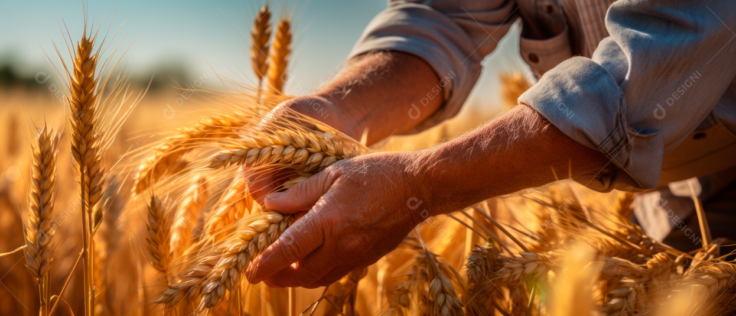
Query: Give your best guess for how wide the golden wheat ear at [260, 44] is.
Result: 1.7 cm
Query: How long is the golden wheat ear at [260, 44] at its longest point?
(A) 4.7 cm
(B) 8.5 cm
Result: B
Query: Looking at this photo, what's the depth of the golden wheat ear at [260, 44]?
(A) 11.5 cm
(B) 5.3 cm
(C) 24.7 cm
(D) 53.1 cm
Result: D
